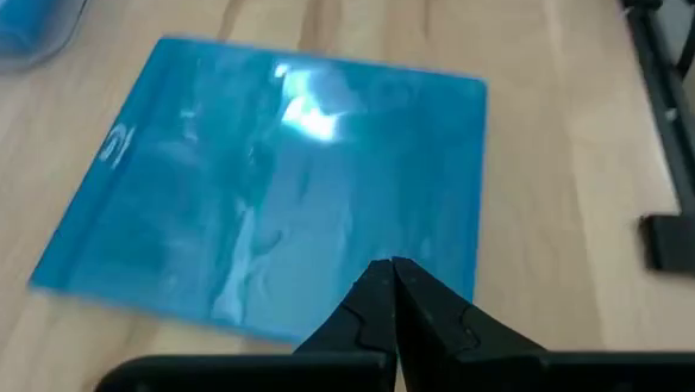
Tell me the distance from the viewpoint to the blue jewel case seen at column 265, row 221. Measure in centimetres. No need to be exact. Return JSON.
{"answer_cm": 17}
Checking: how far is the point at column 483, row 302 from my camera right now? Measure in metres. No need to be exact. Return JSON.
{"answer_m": 0.16}
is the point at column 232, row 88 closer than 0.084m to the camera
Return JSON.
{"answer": false}
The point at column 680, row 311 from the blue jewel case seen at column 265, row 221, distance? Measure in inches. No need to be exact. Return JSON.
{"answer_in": 7}
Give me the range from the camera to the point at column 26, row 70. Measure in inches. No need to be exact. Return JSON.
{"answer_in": 8}
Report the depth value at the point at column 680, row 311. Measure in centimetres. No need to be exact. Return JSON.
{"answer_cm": 16}
